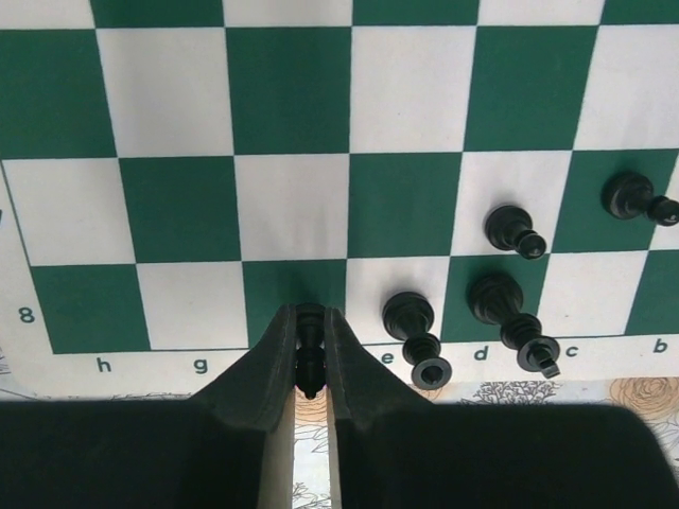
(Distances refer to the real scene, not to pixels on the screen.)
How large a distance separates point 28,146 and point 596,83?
180mm

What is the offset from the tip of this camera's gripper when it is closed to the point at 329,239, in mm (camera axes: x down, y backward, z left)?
(-26, -10, -5)

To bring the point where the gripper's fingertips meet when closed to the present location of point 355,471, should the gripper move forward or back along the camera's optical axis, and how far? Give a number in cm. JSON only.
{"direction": "back", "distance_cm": 9.7}

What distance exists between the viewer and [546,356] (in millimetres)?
135

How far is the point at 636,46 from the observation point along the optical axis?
142mm

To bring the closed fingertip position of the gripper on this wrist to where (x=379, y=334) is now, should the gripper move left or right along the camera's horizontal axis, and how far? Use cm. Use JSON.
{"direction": "right", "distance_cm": 2.4}

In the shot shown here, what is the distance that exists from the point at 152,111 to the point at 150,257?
0.162 ft

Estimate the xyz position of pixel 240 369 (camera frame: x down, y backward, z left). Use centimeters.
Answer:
(2.3, -9.1, 2.0)

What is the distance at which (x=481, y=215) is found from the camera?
16.0 cm

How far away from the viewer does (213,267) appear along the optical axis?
16.0 centimetres

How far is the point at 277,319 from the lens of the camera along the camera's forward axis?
0.130 m

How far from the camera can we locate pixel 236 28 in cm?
13.1

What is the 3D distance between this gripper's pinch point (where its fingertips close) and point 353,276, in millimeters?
25

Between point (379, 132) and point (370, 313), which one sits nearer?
point (379, 132)

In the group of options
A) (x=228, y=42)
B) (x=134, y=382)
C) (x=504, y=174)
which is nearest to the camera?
(x=228, y=42)

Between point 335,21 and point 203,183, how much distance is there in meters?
0.064

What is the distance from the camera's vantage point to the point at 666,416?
0.207 metres

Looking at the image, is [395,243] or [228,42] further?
[395,243]

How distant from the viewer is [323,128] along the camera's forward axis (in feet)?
0.473

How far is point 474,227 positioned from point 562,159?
36mm

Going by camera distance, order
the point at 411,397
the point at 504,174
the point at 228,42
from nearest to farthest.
the point at 411,397, the point at 228,42, the point at 504,174

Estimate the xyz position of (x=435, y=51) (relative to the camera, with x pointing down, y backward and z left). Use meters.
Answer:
(-0.061, -0.138, -0.029)

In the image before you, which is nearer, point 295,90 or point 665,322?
point 295,90

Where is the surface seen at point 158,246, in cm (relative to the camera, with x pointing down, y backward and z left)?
(-0.3, -15.5, 6.3)

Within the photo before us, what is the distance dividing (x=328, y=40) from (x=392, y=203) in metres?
0.054

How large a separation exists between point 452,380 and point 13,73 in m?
0.187

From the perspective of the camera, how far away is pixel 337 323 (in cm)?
12.5
